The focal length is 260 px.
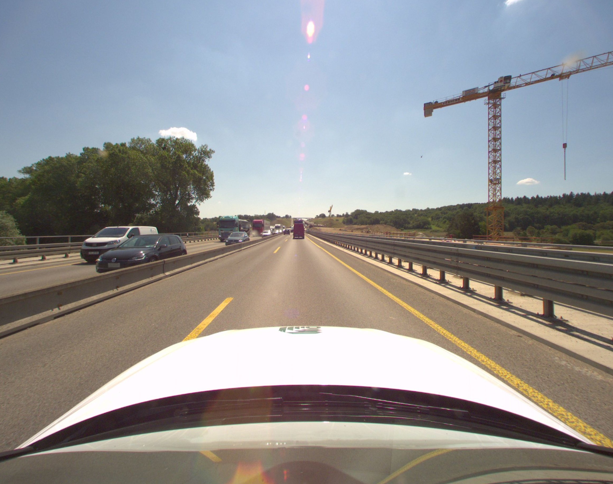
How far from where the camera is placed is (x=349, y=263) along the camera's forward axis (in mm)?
11723

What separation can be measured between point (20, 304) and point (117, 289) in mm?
2138

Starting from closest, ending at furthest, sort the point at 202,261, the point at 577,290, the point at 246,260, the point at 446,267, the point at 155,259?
the point at 577,290 → the point at 446,267 → the point at 155,259 → the point at 202,261 → the point at 246,260

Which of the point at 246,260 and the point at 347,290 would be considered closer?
the point at 347,290

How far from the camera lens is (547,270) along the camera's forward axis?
4.08 metres

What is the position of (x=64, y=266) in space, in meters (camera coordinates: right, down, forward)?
(-11.15, 1.12, 11.44)

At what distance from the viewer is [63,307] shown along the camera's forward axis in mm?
4676

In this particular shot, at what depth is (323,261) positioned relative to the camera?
42.2ft

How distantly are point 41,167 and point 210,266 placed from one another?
91.3m

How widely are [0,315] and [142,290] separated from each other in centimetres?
303

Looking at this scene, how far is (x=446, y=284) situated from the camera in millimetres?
6902

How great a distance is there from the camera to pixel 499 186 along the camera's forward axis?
58.1 metres

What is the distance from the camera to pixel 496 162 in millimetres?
58690

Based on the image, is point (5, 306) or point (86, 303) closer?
point (5, 306)

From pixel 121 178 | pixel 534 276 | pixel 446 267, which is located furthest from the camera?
pixel 121 178

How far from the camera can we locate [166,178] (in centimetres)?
4959

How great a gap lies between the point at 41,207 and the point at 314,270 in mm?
96001

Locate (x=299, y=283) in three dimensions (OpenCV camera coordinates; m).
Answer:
(-0.22, 1.17, 7.40)

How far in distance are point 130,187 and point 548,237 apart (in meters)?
86.3

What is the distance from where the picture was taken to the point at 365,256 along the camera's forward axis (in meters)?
14.0

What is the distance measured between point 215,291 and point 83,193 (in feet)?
253

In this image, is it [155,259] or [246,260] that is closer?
[155,259]

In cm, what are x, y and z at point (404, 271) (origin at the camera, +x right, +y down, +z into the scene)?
(339, 99, 917)
